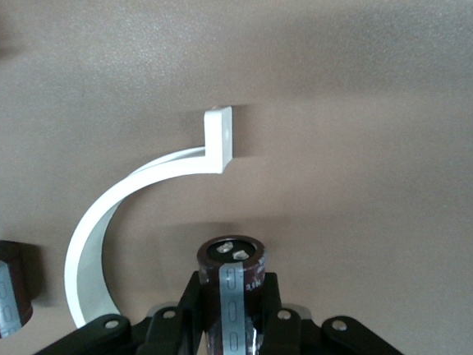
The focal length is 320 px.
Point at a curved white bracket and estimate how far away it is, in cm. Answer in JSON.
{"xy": [89, 301], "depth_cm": 17.6}
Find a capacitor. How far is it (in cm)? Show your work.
Location: (9, 301)
Edges: (10, 242), (10, 334)
Size in the image = 334 - 242 = 92 px
True size ≈ 5.2 cm
Distance from the camera = focal length × true size / size in the image = 320 × 5.2 / 92 = 18.1 cm
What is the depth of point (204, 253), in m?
0.139
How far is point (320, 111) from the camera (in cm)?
14.7
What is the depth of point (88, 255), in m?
0.167
